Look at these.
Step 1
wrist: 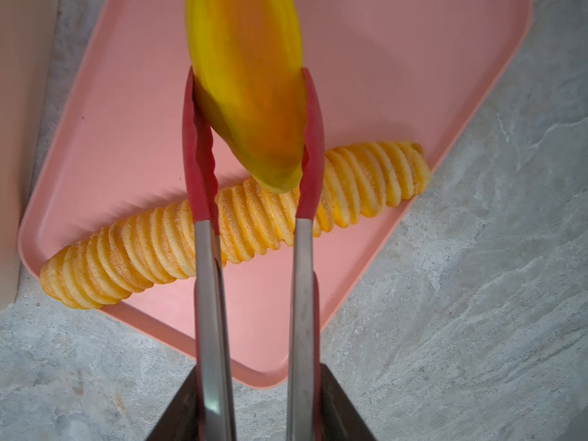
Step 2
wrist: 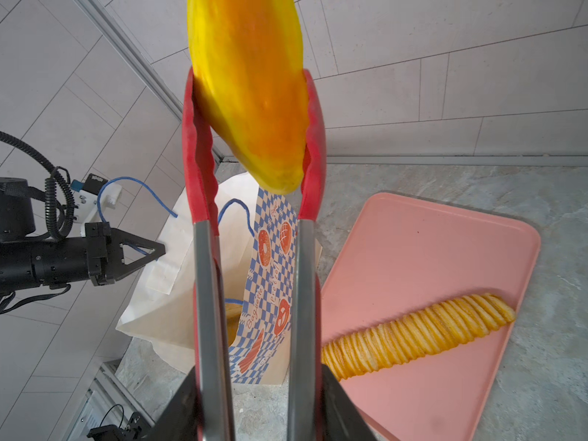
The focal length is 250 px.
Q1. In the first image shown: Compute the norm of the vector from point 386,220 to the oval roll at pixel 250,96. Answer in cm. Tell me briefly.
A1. I get 17.3 centimetres.

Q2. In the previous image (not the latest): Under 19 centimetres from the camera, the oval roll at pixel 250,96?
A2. Yep

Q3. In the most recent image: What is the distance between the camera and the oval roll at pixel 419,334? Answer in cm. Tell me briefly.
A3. 40.2 centimetres.

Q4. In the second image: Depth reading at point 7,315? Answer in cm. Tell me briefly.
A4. It's roughly 46.4 centimetres from the lens.

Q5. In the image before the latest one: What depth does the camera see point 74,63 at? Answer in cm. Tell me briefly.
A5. Its depth is about 17.4 centimetres.

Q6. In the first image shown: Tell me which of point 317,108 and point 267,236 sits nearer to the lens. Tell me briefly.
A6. It looks like point 317,108 is nearer.

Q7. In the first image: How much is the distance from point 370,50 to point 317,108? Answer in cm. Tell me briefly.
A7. About 13.3 centimetres, straight-line.

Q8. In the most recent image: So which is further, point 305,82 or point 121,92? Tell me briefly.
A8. Point 121,92 is deeper.

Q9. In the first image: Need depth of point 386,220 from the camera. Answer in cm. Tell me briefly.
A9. 23.7 centimetres from the camera.

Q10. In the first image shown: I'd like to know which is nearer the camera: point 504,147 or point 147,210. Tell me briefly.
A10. Point 147,210 is closest.

